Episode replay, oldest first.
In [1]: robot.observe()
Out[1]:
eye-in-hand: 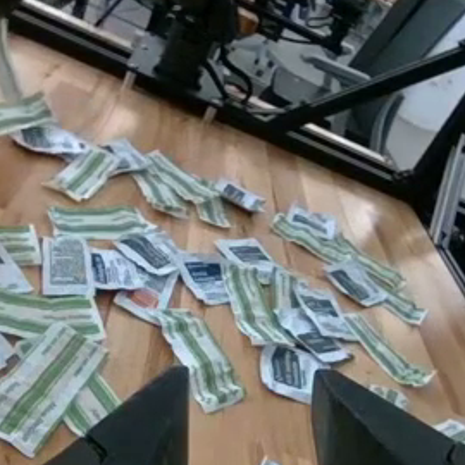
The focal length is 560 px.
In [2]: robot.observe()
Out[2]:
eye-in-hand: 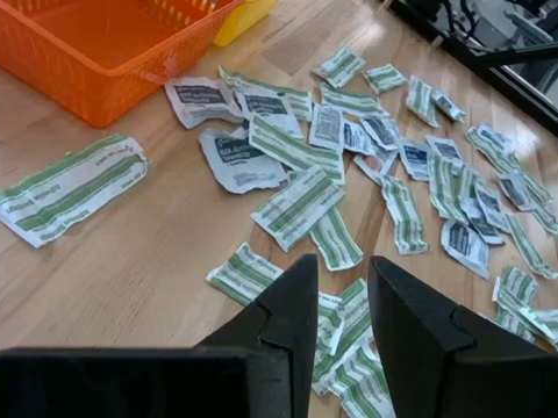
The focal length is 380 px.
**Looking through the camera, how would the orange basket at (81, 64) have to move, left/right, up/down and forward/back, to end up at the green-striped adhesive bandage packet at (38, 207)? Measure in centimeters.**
left: 2.6 centimeters, then down: 7.1 centimeters, then forward: 0.7 centimeters

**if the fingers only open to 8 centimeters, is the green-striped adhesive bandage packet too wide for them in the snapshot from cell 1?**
nope

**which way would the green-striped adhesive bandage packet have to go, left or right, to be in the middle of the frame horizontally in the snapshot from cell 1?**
right

